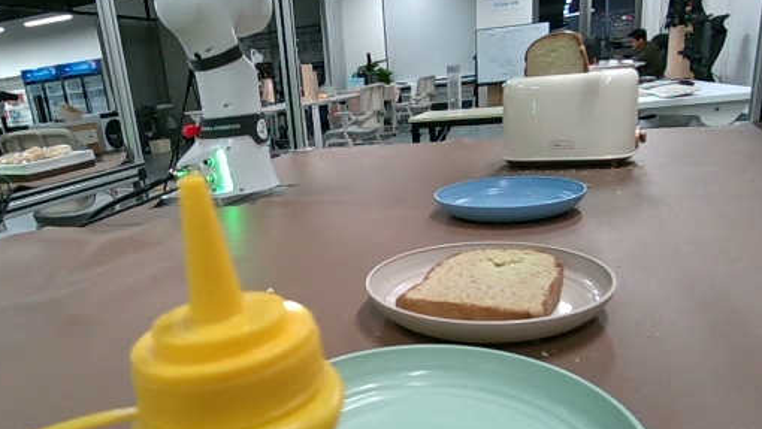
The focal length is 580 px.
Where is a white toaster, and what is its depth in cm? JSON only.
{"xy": [562, 117], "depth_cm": 103.5}
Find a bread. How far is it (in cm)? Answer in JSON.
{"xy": [486, 284], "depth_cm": 47.3}
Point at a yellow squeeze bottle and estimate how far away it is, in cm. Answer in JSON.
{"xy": [238, 386], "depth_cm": 9.9}
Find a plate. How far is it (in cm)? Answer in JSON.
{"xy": [589, 280], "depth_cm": 47.9}
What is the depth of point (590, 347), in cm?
40.0
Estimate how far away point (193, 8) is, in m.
0.94
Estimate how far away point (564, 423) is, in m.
0.30
